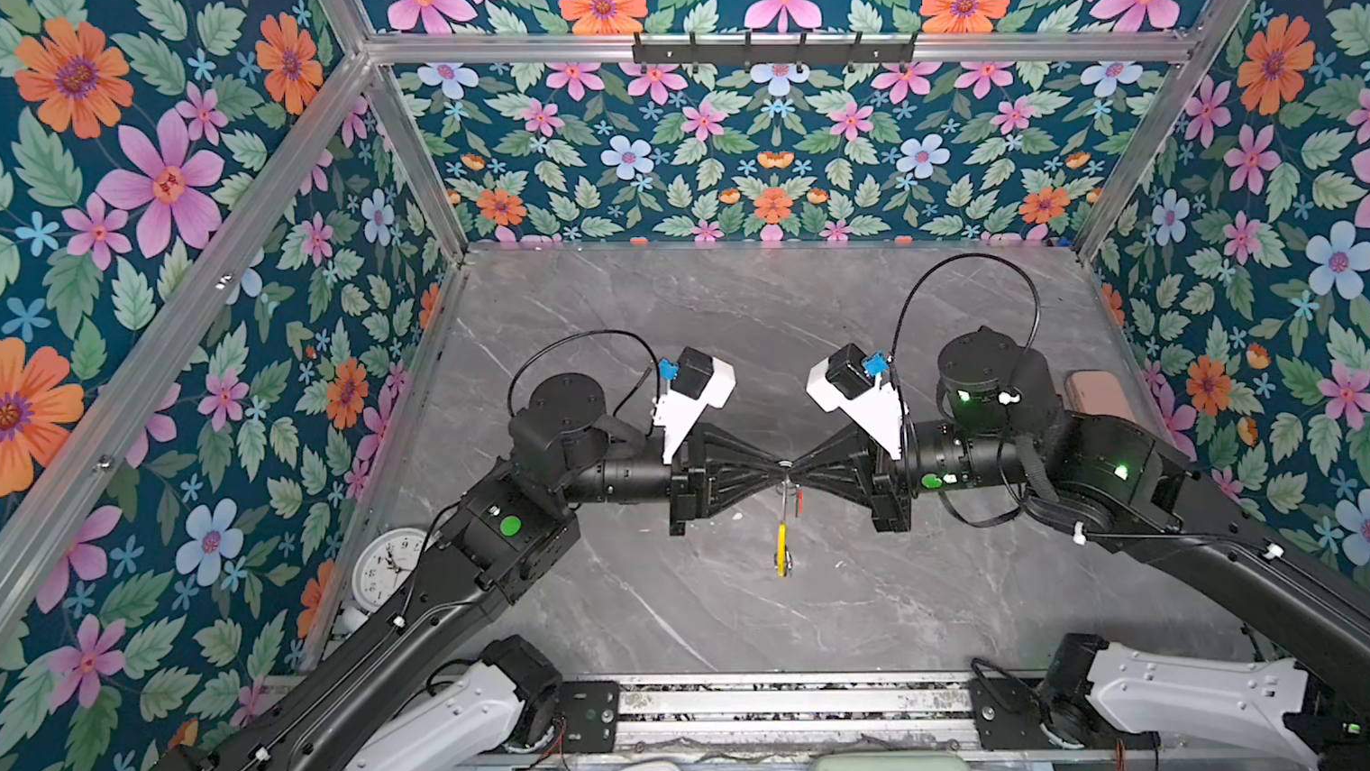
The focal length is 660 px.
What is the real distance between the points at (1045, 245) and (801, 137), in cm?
53.4
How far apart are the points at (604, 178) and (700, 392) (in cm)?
71.7
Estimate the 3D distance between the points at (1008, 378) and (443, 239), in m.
1.08
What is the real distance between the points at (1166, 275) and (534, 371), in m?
1.02
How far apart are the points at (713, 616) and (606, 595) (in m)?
0.14
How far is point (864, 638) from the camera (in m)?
0.81
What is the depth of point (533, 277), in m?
1.19
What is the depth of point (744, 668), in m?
0.80
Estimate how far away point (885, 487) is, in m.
0.51
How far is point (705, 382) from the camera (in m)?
0.54
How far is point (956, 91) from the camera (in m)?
1.03
